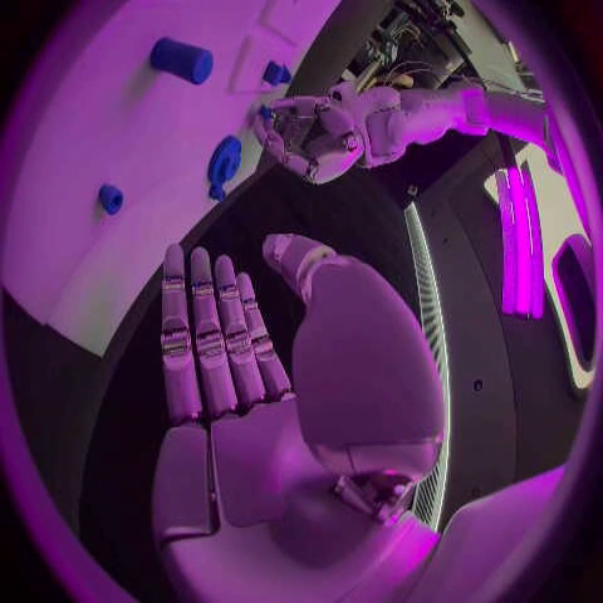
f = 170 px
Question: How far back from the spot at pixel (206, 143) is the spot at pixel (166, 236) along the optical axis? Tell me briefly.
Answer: The spot at pixel (166, 236) is 2.5 centimeters farther back.

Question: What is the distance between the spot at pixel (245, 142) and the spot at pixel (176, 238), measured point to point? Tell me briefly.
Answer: Somewhere around 16.1 centimeters.

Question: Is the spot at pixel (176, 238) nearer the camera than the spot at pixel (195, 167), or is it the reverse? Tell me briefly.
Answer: The nearer one is the spot at pixel (195, 167).

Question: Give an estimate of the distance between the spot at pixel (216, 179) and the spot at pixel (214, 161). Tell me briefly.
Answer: Somewhere around 2.4 centimeters.

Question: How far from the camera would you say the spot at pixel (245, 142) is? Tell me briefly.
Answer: The camera is 22.0 centimeters from the spot at pixel (245, 142).

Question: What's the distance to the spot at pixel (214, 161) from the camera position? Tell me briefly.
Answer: Estimated at 16.9 centimeters.

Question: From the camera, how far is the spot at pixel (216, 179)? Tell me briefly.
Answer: 19.2 centimeters or so.

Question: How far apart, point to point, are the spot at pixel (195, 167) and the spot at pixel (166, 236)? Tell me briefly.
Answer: Approximately 7.6 centimeters.

